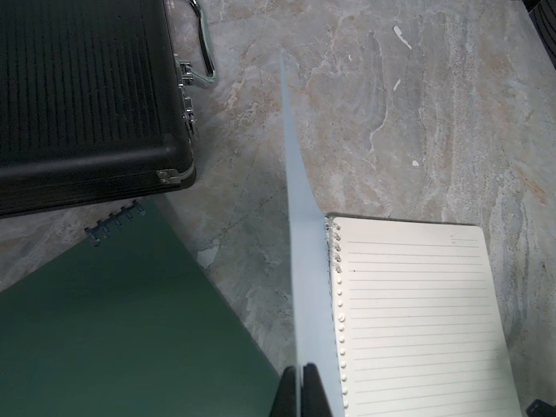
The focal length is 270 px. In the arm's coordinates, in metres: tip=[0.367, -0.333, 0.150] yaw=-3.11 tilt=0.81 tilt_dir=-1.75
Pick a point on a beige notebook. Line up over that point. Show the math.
Beige notebook: at (425, 364)
Going straight down, the gripper lands at: (265, 339)
Error right in the image ≈ 0.146 m
Error up in the image ≈ -0.023 m
Image right, in the arm's axes = (cos(yaw), sin(yaw)) = (cos(-3.11), sin(-3.11)) = (-1.000, -0.032)
Image up, in the arm's axes = (-sin(yaw), cos(yaw)) = (0.032, -1.000)
Move = error right × image right + error up × image up = 0.146 × (-1.000, -0.032) + (-0.023) × (0.032, -1.000) = (-0.147, 0.018) m
New position = tip + move = (0.367, -0.333) + (-0.147, 0.018) = (0.220, -0.315) m
Distance to move = √((-0.147)² + 0.018²) = 0.148 m
Lined up already (within 0.02 m)? 0.148 ≥ 0.02, so no
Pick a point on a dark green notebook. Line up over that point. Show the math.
Dark green notebook: at (108, 359)
Going straight down, the gripper lands at: (265, 339)
Error right in the image ≈ -0.113 m
Error up in the image ≈ -0.011 m
Image right, in the arm's axes = (cos(yaw), sin(yaw)) = (cos(-3.11), sin(-3.11)) = (-1.000, -0.032)
Image up, in the arm's axes = (-sin(yaw), cos(yaw)) = (0.032, -1.000)
Move = error right × image right + error up × image up = -0.113 × (-1.000, -0.032) + (-0.011) × (0.032, -1.000) = (0.113, 0.015) m
New position = tip + move = (0.367, -0.333) + (0.113, 0.015) = (0.480, -0.318) m
Distance to move = √(0.113² + 0.015²) = 0.114 m
Lined up already (within 0.02 m)? 0.114 ≥ 0.02, so no
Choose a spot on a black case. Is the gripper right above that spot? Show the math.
Black case: at (56, 123)
Going straight down, the gripper lands at: (265, 339)
Error right in the image ≈ -0.148 m
Error up in the image ≈ 0.130 m
Image right, in the arm's axes = (cos(yaw), sin(yaw)) = (cos(-3.11), sin(-3.11)) = (-1.000, -0.032)
Image up, in the arm's axes = (-sin(yaw), cos(yaw)) = (0.032, -1.000)
Move = error right × image right + error up × image up = -0.148 × (-1.000, -0.032) + 0.130 × (0.032, -1.000) = (0.152, -0.125) m
New position = tip + move = (0.367, -0.333) + (0.152, -0.125) = (0.519, -0.458) m
Distance to move = √(0.152² + (-0.125)²) = 0.197 m
Lined up (within 0.02 m)? 0.197 ≥ 0.02, so no
